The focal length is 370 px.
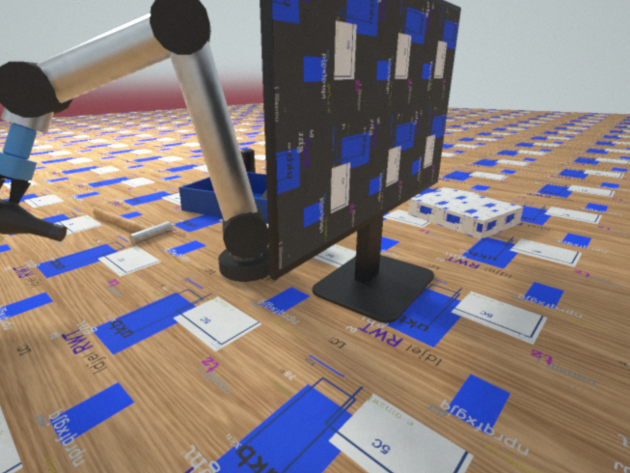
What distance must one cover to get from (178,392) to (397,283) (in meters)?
0.43

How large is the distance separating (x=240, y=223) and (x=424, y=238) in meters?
0.49

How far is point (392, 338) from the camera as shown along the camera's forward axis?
0.59m

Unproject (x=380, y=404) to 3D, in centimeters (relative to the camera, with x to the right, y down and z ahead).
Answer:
(8.0, 20.8, 47.2)

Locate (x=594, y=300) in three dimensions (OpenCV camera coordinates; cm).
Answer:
(49.9, 11.4, 70.5)

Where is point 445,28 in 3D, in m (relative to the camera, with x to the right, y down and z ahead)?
(0.249, -0.399, 0.720)

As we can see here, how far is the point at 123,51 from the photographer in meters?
0.58

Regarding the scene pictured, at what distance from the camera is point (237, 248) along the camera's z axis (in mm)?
716

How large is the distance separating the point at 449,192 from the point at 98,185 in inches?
50.43

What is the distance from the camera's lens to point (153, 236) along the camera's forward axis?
92.8cm

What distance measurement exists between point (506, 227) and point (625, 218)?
0.38m

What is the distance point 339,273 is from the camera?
2.489 ft

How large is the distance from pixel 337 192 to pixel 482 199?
2.352 feet

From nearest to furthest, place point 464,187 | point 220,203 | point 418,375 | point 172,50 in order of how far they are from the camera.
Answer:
point 418,375 → point 172,50 → point 220,203 → point 464,187

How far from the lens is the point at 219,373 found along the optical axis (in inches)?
20.13

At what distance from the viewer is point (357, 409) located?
464 mm

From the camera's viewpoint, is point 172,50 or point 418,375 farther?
point 172,50

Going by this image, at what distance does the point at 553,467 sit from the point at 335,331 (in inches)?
11.84

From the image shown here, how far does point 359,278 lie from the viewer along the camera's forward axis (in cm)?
72.6

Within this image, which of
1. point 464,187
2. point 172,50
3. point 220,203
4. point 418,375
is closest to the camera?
point 418,375

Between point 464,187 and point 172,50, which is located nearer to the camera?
point 172,50

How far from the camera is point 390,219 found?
108.0 cm
